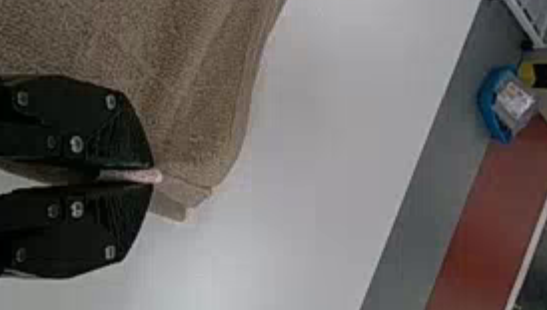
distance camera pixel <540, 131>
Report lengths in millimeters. About 2266 millimeters.
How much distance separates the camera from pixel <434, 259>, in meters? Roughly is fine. Maybe 1.88 meters.
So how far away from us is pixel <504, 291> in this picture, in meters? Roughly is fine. It's about 2.32 meters away.
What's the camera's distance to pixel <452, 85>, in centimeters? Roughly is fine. 175 centimeters or so.
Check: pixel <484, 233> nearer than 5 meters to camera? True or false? True
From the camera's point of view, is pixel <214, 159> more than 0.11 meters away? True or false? True
